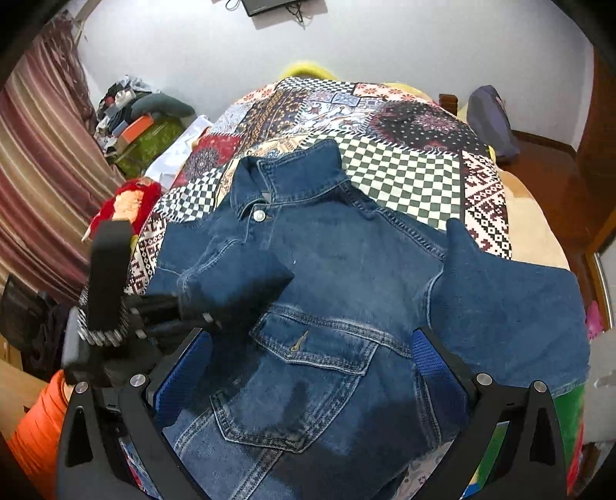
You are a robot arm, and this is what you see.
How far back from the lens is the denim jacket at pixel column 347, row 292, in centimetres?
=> ~25.4 cm.
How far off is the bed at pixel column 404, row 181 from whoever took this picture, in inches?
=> ~12.8 in.
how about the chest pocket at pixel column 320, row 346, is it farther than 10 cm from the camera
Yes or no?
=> Yes.
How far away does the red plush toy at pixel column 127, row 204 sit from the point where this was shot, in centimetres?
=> ~57.2 cm.
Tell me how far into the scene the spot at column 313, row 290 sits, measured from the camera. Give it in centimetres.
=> ~26.8 cm.
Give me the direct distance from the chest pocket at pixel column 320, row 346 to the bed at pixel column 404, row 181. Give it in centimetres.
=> ~26.5 cm.
